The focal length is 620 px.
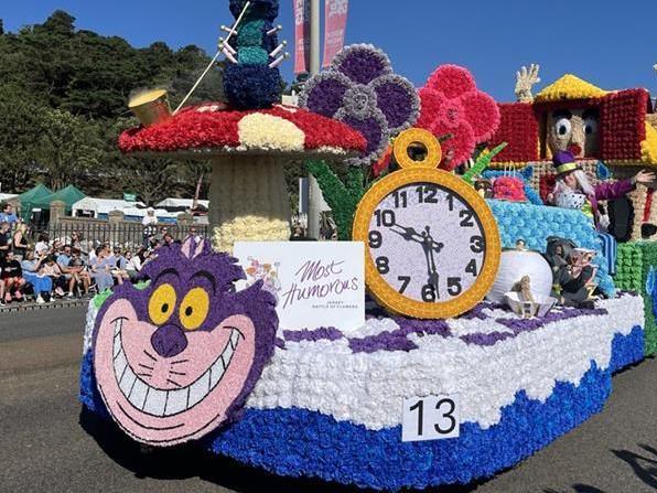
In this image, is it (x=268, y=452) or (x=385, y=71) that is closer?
(x=268, y=452)

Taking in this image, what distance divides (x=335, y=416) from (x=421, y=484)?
0.57 m

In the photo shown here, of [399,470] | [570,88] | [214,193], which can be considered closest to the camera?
[399,470]

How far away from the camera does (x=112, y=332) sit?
13.0 feet

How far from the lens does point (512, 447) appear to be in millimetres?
3660

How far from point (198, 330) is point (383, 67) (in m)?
2.96

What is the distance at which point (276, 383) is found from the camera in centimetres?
340

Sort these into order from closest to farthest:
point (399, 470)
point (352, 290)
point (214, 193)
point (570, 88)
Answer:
point (399, 470) < point (352, 290) < point (214, 193) < point (570, 88)

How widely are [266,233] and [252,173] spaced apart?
1.49 feet

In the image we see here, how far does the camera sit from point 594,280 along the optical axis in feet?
18.9

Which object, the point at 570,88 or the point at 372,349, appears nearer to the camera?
the point at 372,349

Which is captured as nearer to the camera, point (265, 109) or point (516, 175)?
point (265, 109)

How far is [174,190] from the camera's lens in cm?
5175

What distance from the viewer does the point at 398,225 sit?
13.9 ft

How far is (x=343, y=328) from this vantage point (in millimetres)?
3987

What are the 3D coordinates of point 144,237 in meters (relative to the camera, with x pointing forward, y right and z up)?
(17.48, -5.08, 0.24)

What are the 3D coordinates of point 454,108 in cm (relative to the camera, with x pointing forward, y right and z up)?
(664, 135, 147)

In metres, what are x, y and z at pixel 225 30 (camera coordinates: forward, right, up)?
(4.52, -0.74, 1.55)

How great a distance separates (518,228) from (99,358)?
351 cm

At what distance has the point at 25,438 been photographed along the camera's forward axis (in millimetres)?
4582

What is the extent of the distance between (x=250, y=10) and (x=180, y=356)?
256cm

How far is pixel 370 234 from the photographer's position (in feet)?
13.9

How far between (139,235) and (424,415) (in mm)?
19721
